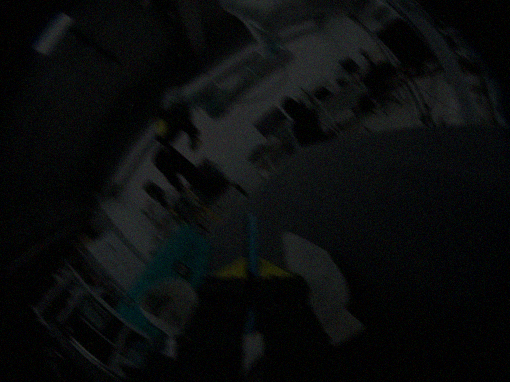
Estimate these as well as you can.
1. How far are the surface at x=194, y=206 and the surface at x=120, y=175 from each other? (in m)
1.764
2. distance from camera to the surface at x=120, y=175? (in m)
2.550
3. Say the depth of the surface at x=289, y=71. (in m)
2.831
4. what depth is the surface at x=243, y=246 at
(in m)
0.462
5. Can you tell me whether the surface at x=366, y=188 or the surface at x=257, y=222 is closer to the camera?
surface at x=366, y=188
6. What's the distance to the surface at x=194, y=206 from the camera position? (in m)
2.738
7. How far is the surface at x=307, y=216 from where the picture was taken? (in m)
0.343
